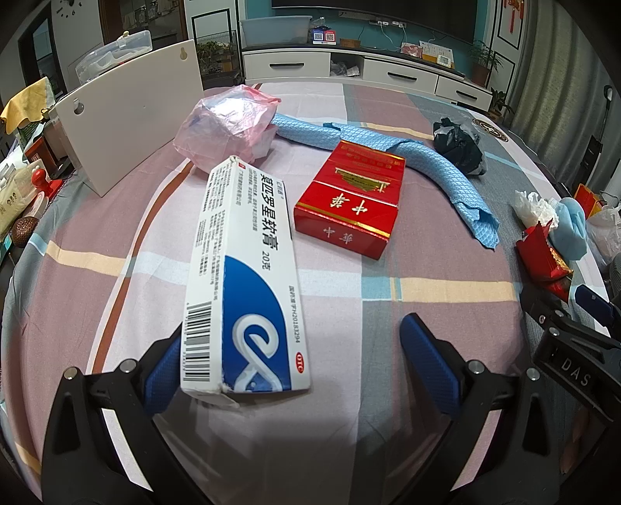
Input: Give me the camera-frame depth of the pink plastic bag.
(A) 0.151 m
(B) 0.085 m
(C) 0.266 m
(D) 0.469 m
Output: A
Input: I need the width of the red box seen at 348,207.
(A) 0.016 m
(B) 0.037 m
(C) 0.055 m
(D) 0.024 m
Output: C
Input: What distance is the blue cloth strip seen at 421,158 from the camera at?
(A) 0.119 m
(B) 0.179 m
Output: B
